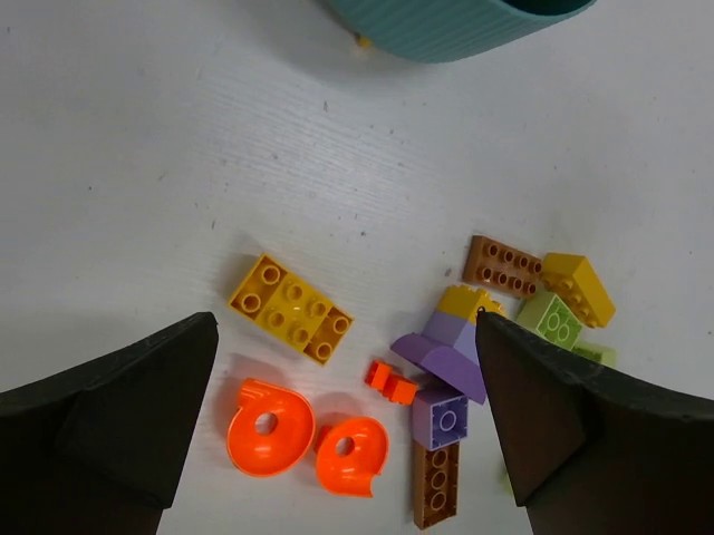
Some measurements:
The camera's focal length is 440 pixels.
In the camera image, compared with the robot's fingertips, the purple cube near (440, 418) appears lower.
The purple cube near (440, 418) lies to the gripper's right.
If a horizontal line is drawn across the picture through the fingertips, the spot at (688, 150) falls above it.
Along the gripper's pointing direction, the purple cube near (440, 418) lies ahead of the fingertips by 0.021 m.
